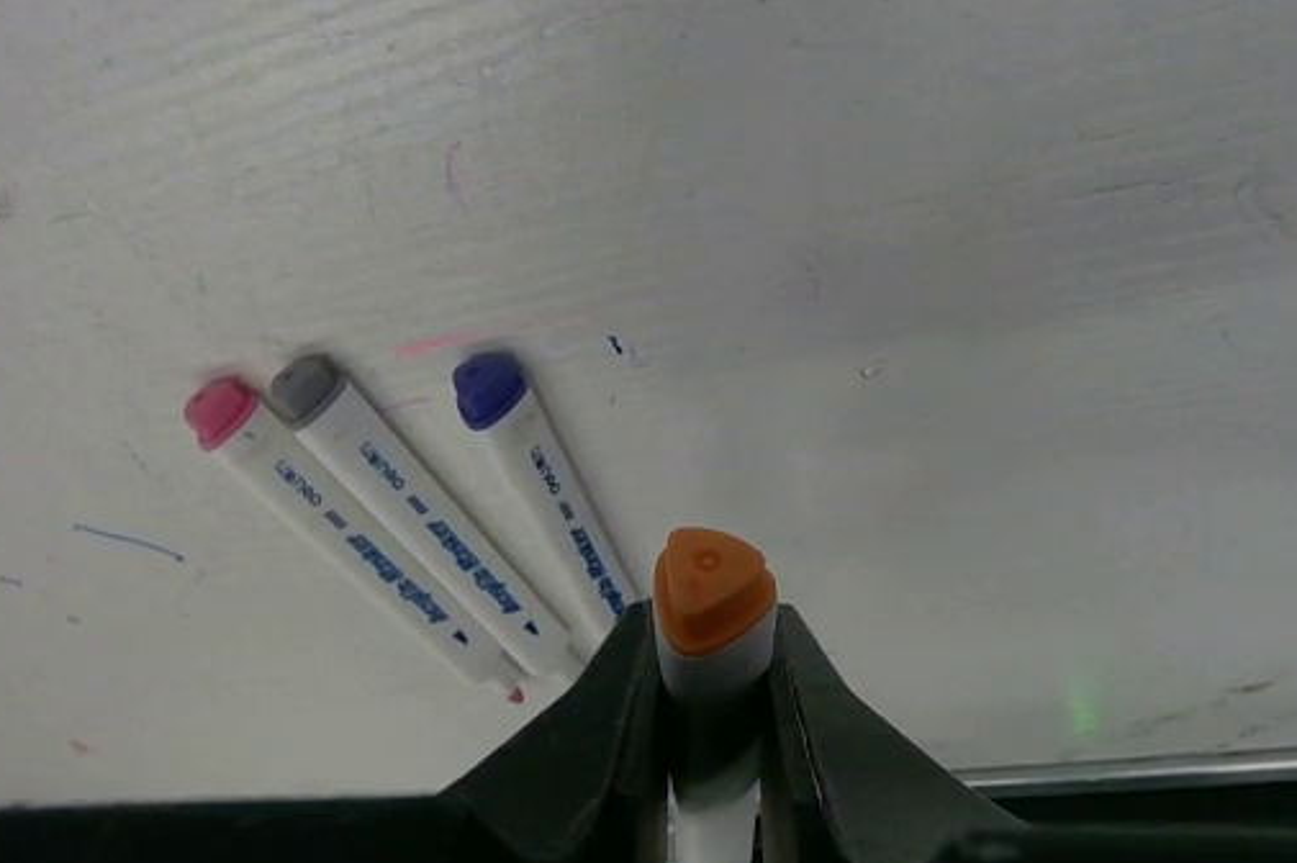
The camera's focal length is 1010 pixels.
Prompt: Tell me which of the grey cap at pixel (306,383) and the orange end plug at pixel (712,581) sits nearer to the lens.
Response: orange end plug

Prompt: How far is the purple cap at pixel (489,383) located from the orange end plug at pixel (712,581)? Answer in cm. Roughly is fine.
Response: 8

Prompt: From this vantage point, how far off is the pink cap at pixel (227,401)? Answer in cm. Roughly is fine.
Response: 19

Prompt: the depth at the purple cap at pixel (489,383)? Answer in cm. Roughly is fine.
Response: 17

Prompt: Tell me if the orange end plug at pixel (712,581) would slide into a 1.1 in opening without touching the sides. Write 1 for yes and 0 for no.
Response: 1

